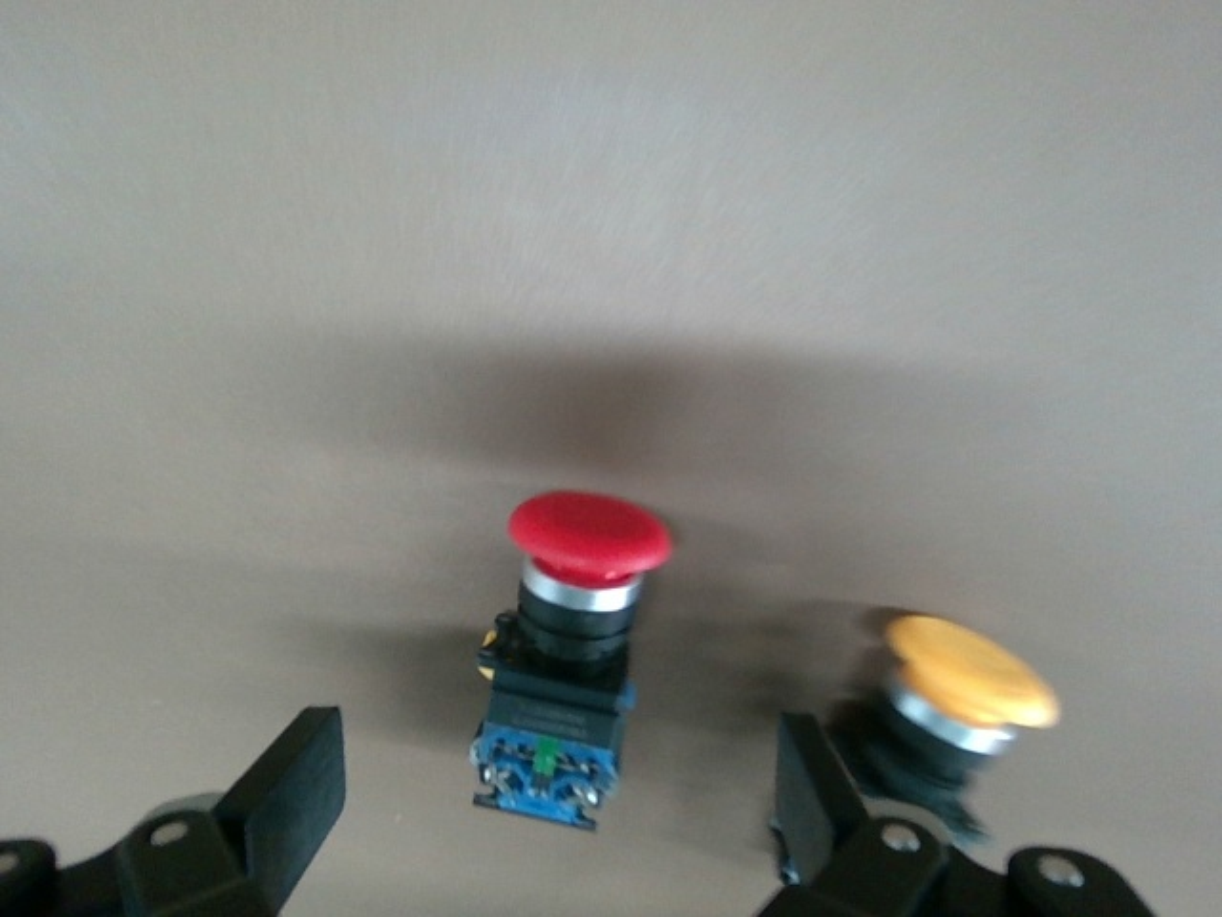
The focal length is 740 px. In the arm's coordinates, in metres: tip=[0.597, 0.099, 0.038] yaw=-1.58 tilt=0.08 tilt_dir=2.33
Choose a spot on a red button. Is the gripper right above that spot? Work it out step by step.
Red button: at (575, 660)
Going straight down, the gripper lands at: (574, 695)
Gap right in the picture ≈ 0.000 m
Gap up in the picture ≈ 0.009 m
Picture right, in the arm's axes = (cos(yaw), sin(yaw)) = (cos(-1.58), sin(-1.58)) = (-0.009, -1.000)
Picture up, in the arm's axes = (-sin(yaw), cos(yaw)) = (1.000, -0.009)
Move = gap right × picture right + gap up × picture up = 0.000 × (-0.009, -1.000) + 0.009 × (1.000, -0.009) = (0.009, 0.000) m
Goal = tip + move = (0.597, 0.099) + (0.009, 0.000) = (0.606, 0.099) m
Distance to move = √(0.009² + 0.000²) = 0.009 m
Lined up (within 0.02 m)? 0.009 < 0.02, so yes
